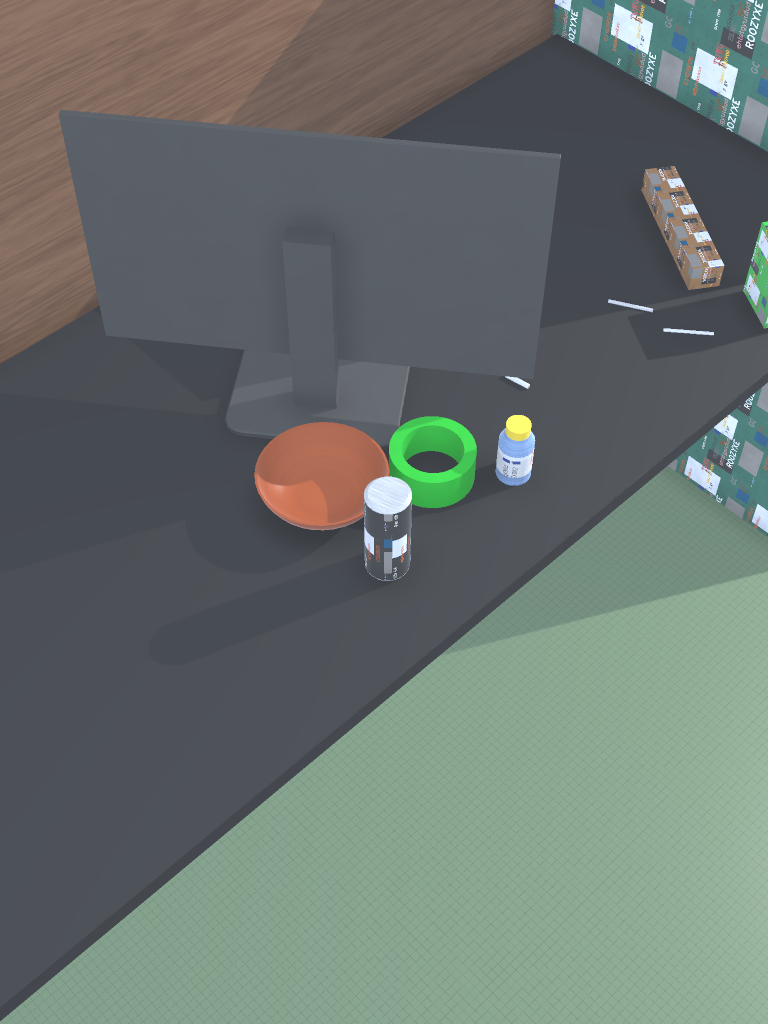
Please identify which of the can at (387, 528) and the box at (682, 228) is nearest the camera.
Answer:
The can
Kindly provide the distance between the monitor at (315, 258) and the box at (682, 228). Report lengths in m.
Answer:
0.62 metres
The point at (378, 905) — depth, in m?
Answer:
2.19 metres
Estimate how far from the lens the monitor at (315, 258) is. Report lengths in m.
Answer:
1.59 metres
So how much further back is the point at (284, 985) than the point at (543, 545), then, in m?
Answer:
0.45 metres
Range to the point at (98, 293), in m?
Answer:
1.72 metres
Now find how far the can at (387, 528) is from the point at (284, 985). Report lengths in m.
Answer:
0.91 metres
